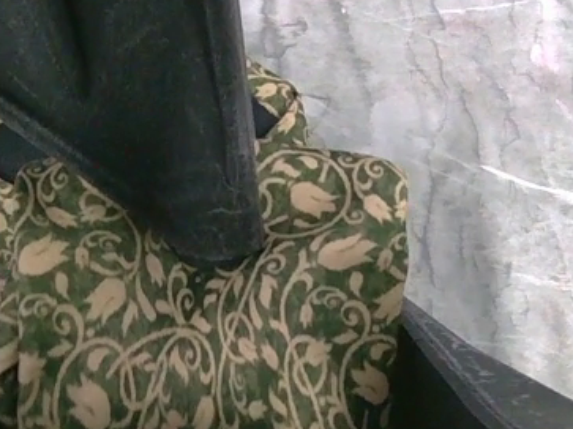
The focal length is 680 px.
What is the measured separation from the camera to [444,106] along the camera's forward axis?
0.172 metres

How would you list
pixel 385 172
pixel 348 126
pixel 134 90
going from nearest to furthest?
1. pixel 134 90
2. pixel 385 172
3. pixel 348 126

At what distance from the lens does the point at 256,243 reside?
105 mm

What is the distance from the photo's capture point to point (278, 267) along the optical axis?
106 mm

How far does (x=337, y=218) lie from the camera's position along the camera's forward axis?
0.360 ft

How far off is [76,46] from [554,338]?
12.5 cm

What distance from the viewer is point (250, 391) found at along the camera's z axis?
100 millimetres

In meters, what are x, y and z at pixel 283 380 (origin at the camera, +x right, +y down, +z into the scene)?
(-0.001, 0.025, 0.102)

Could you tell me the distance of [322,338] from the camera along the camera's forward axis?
10.5 centimetres

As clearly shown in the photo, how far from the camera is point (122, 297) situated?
0.329 feet

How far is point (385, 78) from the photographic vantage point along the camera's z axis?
6.80 inches

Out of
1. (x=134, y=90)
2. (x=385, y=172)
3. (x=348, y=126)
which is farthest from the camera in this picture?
(x=348, y=126)

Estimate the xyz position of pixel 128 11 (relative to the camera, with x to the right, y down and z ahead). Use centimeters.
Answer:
(-2.1, -2.7, 8.9)

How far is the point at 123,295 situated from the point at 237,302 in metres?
0.017

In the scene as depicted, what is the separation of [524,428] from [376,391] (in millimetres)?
34

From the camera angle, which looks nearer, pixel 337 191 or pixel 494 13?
pixel 337 191

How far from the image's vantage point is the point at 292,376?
0.103 metres

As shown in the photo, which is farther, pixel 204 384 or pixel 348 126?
pixel 348 126

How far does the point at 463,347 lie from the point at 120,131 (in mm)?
62

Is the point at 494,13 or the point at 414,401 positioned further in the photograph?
the point at 494,13

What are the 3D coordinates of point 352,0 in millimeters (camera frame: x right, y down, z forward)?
(17, -55, 177)

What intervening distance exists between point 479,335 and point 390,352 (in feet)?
0.183

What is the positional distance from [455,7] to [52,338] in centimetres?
13.3
